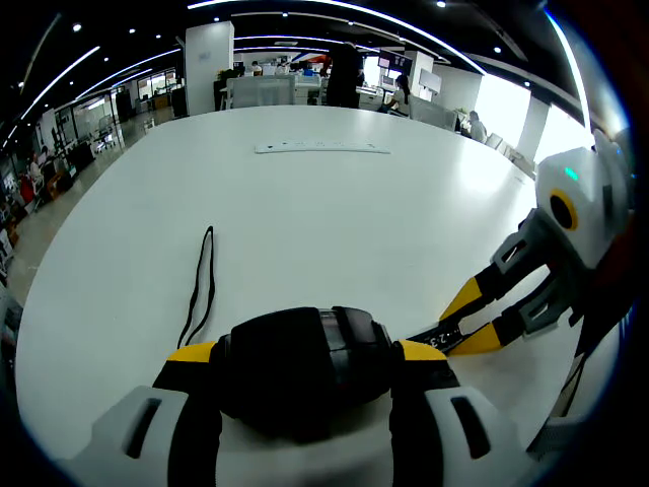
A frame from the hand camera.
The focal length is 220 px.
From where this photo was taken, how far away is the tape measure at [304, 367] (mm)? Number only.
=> 67
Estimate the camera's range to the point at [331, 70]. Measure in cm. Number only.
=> 207.5
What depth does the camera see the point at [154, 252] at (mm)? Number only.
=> 185
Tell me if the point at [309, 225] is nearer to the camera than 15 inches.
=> Yes.
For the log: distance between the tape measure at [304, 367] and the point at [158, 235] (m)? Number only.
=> 0.231
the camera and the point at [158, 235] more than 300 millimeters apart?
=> No.
